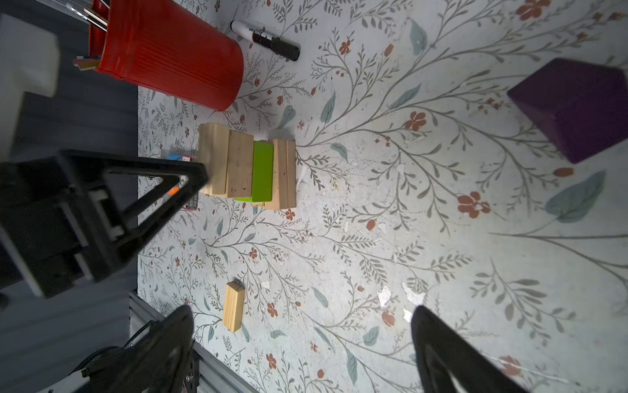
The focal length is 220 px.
From the camera's point of view, which way should the gripper move to reach the lime green block at (262, 149), right or left?
A) left
B) right

A

With scissors working down from the picture's top, which of the pale wood block at (234, 296) or the lime green block at (262, 149) do they reach first?
A) the pale wood block
B) the lime green block

B

